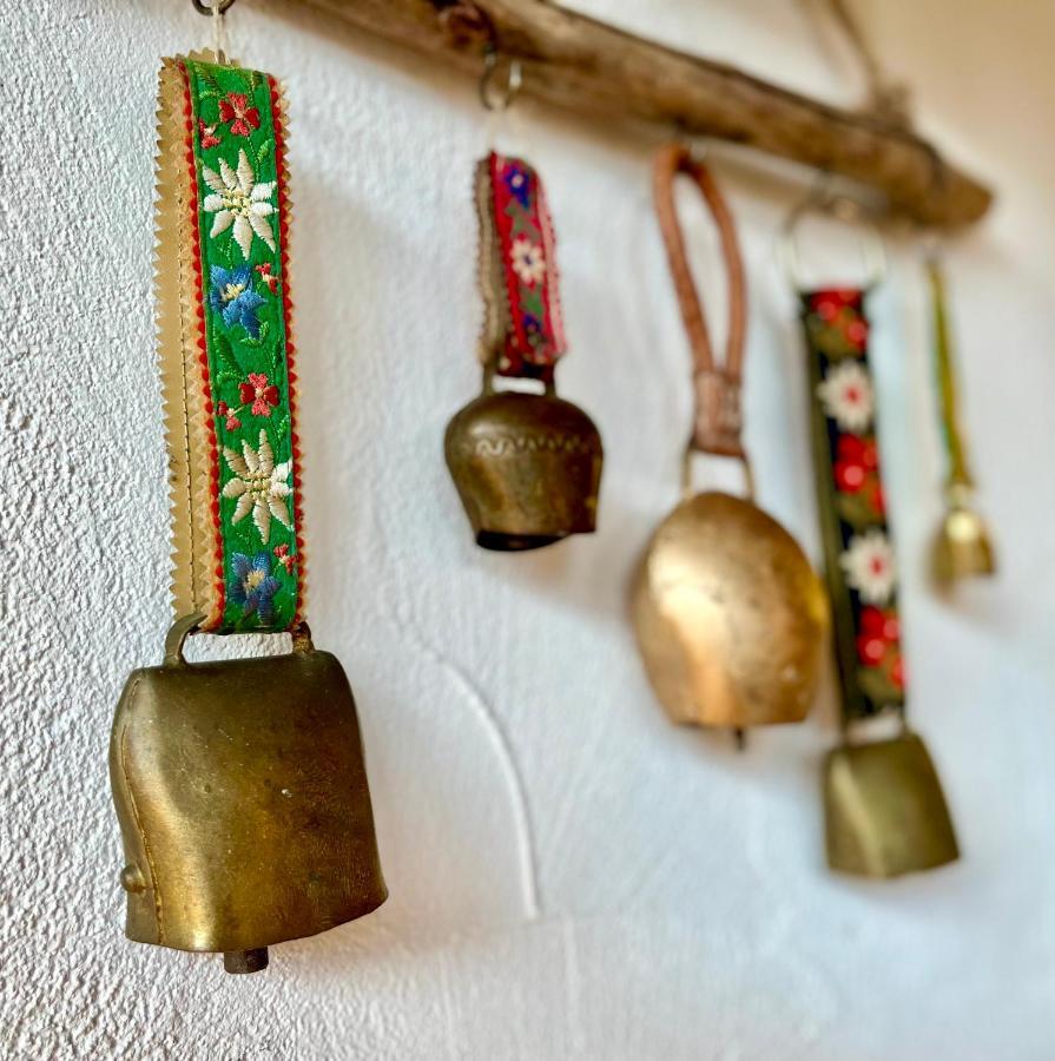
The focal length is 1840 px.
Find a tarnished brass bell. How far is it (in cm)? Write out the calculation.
Location: (723, 541)
Opposite edges: (680, 145), (737, 730)
Apparent size = √((737 − 680)² + (730 − 145)²) = 588 px
Physical size ≈ 23.7 cm
Distance = focal length × physical size ÷ apparent size = 1840 × 23.7 ÷ 588 = 74.2 cm
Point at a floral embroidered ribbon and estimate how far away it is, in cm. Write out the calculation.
Location: (225, 348)
Opposite edges: (206, 55), (239, 626)
Apparent size = √((239 − 206)² + (626 − 55)²) = 572 px
Physical size ≈ 19.1 cm
Distance = focal length × physical size ÷ apparent size = 1840 × 19.1 ÷ 572 = 61.4 cm
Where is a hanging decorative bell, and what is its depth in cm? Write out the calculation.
Location: (861, 591)
Opposite edges: (823, 195), (894, 874)
Apparent size = √((894 − 823)² + (874 − 195)²) = 683 px
Physical size ≈ 30.2 cm
Distance = focal length × physical size ÷ apparent size = 1840 × 30.2 ÷ 683 = 81.4 cm
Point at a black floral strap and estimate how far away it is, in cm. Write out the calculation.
Location: (852, 505)
Opposite edges: (831, 289), (874, 713)
Apparent size = √((874 − 831)² + (713 − 289)²) = 426 px
Physical size ≈ 19.1 cm
Distance = focal length × physical size ÷ apparent size = 1840 × 19.1 ÷ 426 = 82.5 cm
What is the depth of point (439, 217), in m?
0.722
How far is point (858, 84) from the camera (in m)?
0.911
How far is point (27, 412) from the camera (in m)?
0.612
